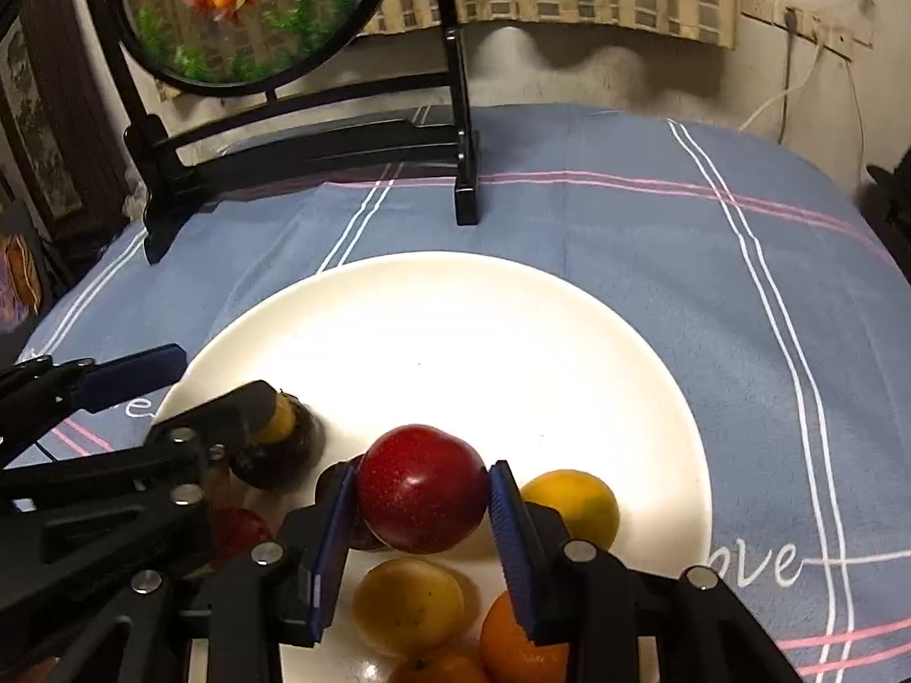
Operator: Which is closer: the plate, the red apple at (x=421, y=483)?
Robot: the red apple
